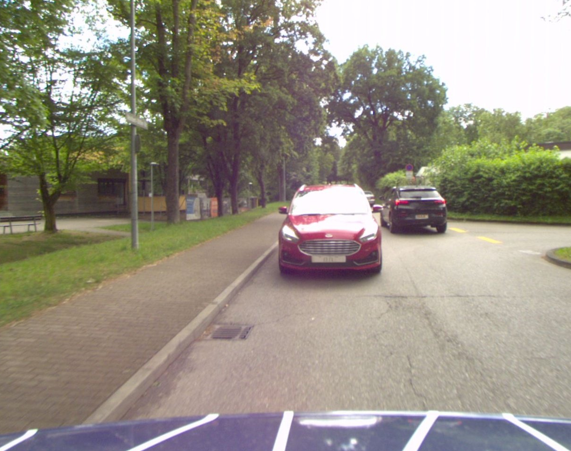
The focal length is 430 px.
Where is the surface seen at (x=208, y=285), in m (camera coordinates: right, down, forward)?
(-1.27, 0.98, 7.19)

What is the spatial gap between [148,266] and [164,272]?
417mm

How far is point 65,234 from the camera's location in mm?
21394

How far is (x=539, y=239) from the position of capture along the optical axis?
1290 cm

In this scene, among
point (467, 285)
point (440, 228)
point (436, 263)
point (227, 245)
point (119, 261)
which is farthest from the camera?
point (440, 228)

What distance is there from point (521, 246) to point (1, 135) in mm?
19963

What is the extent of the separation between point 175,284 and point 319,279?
2.60 m

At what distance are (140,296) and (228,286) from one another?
1406 mm

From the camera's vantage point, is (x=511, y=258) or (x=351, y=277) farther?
(x=511, y=258)

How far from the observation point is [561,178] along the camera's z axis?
1699cm

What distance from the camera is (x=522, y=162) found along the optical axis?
17898 millimetres

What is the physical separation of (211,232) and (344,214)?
17.8 ft

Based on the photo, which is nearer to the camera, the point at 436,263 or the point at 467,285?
the point at 467,285

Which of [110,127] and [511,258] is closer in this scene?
[511,258]

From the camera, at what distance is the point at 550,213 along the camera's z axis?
1768cm

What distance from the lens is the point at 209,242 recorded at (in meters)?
12.1

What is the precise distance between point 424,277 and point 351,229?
1.69 metres

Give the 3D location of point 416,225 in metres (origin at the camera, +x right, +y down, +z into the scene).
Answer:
(4.00, -0.03, 13.04)

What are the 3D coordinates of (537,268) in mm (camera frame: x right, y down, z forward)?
(4959, 836, 8446)

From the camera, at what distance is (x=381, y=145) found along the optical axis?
169ft

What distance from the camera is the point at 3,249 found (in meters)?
16.6

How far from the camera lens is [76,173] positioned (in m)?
21.7

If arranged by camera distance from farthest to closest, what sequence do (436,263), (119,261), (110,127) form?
(110,127)
(436,263)
(119,261)
